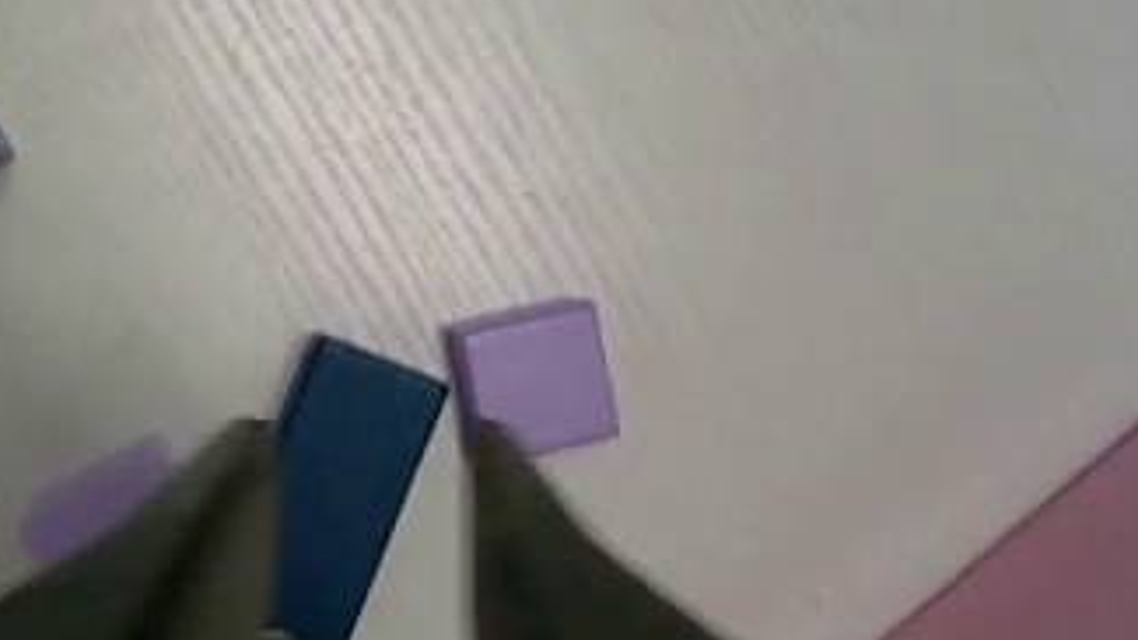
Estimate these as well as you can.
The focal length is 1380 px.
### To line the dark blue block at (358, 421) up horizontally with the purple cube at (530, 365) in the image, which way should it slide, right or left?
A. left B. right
B

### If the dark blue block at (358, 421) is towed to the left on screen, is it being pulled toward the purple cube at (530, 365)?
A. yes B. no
B

